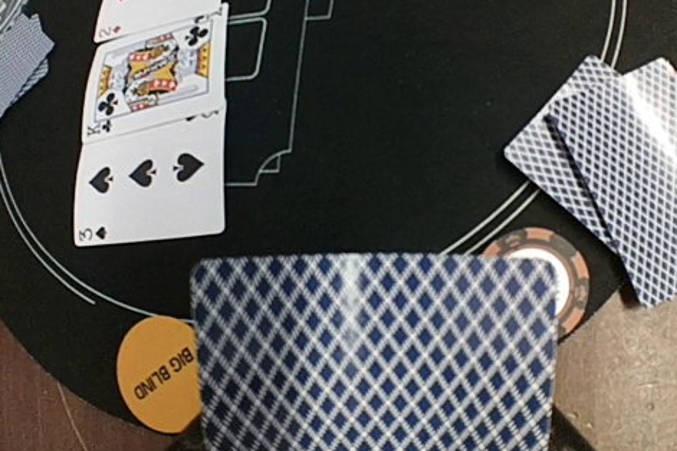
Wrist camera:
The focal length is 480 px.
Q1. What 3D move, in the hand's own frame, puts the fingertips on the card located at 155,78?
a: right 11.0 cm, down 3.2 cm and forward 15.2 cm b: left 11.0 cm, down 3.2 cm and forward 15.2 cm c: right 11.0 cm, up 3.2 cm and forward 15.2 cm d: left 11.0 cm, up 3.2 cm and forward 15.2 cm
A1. d

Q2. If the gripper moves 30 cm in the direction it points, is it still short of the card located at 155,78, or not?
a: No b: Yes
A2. a

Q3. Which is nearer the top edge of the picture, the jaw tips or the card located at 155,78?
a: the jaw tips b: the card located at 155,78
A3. b

